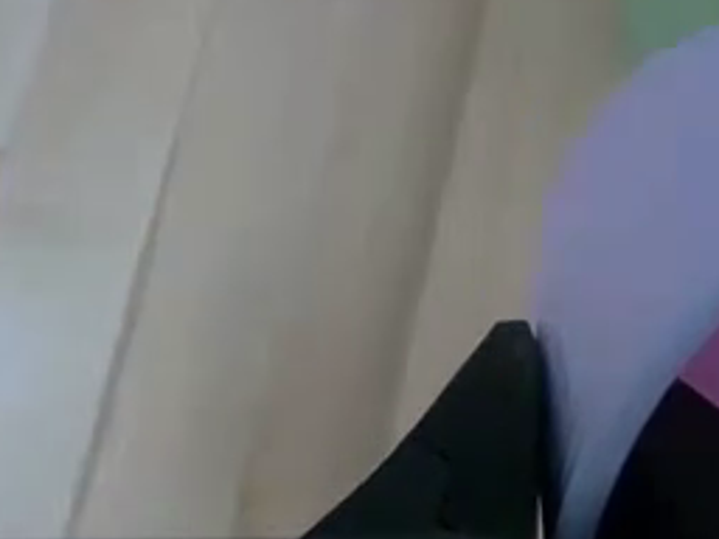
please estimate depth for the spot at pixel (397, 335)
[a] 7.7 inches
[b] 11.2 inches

b

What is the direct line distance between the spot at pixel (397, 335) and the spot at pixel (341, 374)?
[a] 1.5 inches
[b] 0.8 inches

b

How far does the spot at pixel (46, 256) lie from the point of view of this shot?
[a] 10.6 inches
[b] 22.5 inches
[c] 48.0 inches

a

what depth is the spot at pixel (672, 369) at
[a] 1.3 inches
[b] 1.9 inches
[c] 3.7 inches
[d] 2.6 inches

d

